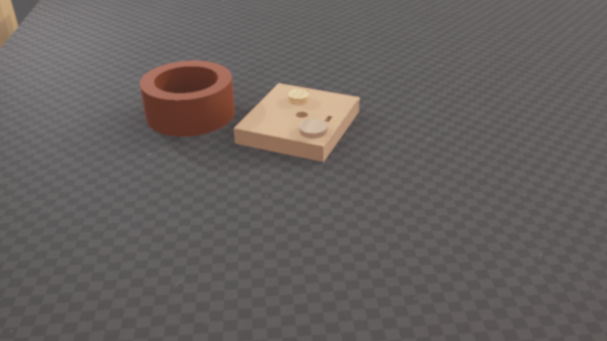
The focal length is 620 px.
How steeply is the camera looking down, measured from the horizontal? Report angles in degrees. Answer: 34 deg
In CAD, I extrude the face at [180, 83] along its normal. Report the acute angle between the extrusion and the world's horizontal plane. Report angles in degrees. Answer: 0 deg
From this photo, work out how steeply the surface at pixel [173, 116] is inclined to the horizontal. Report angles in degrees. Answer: 90 deg
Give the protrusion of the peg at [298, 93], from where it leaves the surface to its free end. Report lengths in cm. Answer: 1 cm
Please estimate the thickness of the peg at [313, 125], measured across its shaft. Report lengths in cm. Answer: 3 cm
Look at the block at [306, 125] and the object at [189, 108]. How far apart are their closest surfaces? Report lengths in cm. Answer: 3 cm
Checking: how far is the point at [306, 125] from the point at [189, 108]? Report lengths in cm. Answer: 14 cm
